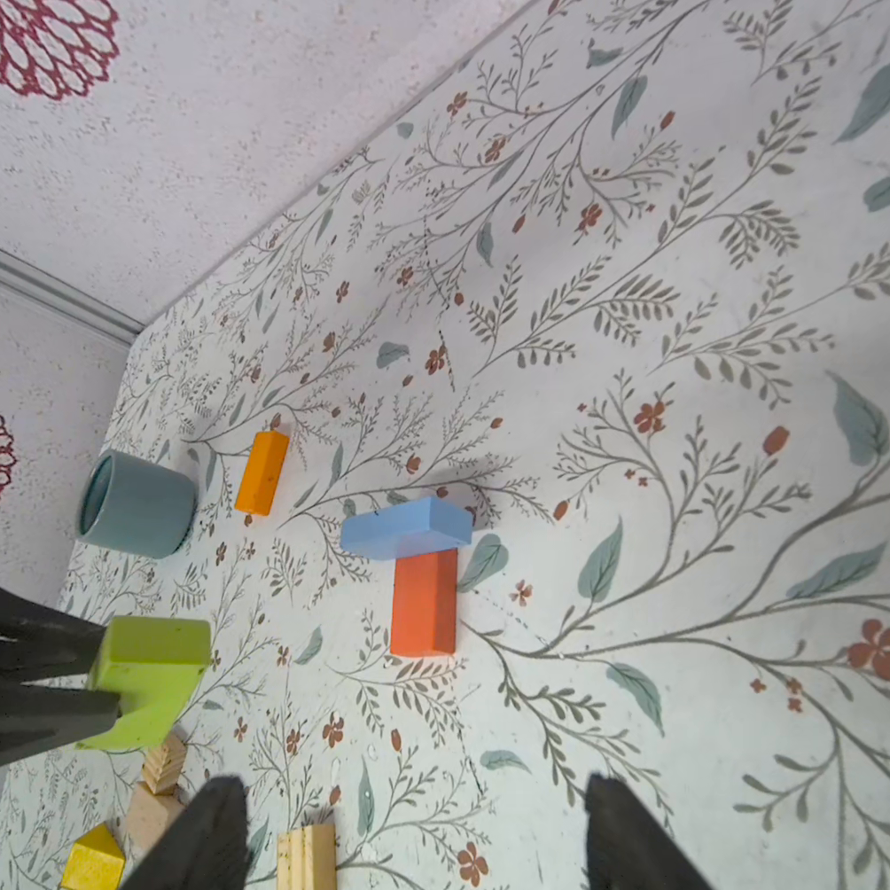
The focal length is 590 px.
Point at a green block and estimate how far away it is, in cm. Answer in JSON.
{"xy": [155, 675], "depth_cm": 18.1}
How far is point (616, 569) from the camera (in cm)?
23.2
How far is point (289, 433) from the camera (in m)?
0.448
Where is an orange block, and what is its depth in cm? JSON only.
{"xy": [263, 470], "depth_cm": 43.0}
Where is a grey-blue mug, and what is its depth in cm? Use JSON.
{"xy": [136, 504], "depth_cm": 48.6}
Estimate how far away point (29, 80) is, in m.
0.545
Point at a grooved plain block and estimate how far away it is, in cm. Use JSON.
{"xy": [308, 862], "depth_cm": 28.2}
